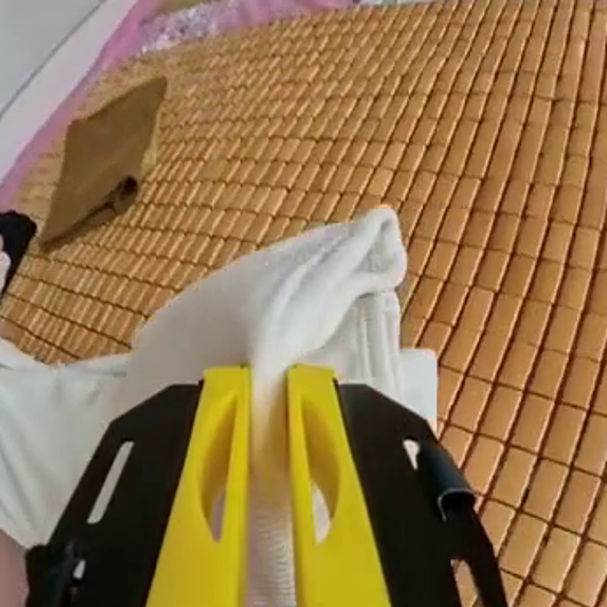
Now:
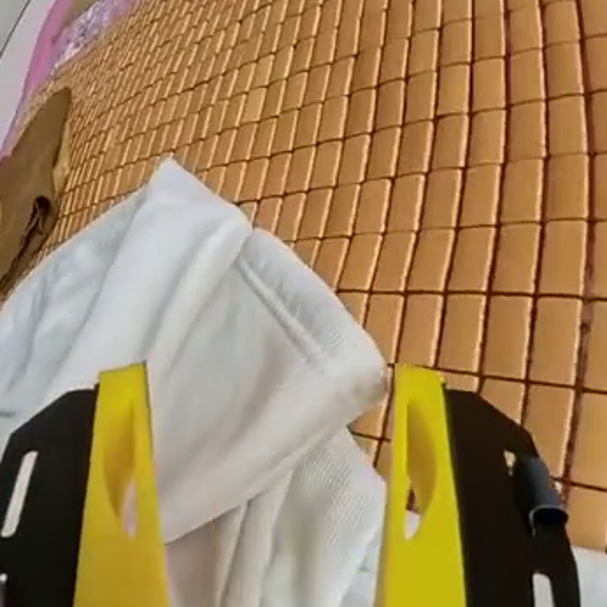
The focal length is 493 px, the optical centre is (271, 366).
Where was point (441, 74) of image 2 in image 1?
[550, 225]
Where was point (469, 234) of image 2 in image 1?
[546, 355]
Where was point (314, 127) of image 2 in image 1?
[435, 224]
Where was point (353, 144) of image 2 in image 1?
[468, 252]
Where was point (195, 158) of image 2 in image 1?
[311, 206]
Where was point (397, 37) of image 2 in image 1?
[520, 179]
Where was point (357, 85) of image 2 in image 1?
[479, 204]
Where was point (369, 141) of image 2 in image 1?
[481, 255]
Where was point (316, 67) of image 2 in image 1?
[445, 174]
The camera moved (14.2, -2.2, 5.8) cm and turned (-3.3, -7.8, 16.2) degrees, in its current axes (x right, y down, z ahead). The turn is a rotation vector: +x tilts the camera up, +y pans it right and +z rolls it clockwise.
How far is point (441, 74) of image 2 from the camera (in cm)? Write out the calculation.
Match in image 1: (550, 225)
Lens distortion: too large to triangulate
Depth ≈ 30.1 cm
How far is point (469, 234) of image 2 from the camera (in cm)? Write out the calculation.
Match in image 1: (546, 355)
Lens distortion: too large to triangulate
Depth ≈ 26.7 cm
